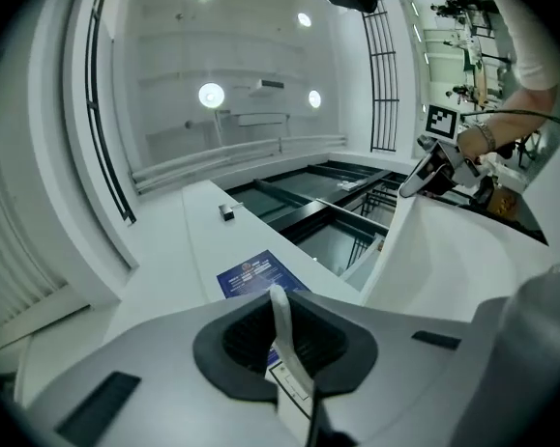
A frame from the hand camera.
Prompt: Which one is more in the foreground, point (383, 173) or point (262, 305)? Answer in JSON.
Response: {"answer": "point (262, 305)"}

Prompt: Measure how far point (383, 173) and point (233, 171) are from each other. Answer in meters. No need to be exact. Answer in JSON.
Response: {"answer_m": 3.2}

Prompt: Tell which is farther away: point (299, 213) or point (233, 171). Answer in JSON.
Response: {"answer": "point (233, 171)"}

Prompt: Which lies at a shorter distance from the camera: point (192, 164) or point (276, 142)? Answer in JSON.
Response: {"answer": "point (192, 164)"}

Prompt: Estimate how far from the lens point (286, 200) is. Answer in meters. No need to be exact. Answer in JSON.
Response: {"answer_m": 2.3}

Prompt: Not the pixel distance, the real one: how far is point (286, 200) from point (276, 142) (meters)? No need to be exact. Answer in JSON.
Response: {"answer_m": 2.0}

